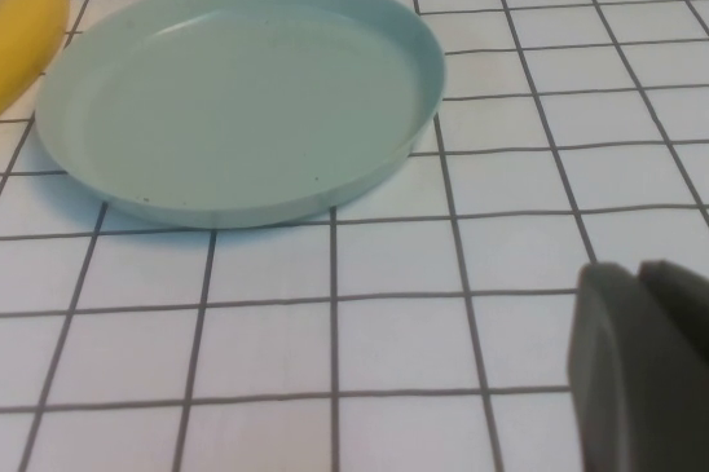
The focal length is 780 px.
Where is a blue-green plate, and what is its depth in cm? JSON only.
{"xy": [243, 100], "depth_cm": 40.1}
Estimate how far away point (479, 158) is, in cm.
36.2
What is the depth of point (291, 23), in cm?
45.6
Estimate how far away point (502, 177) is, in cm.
35.0
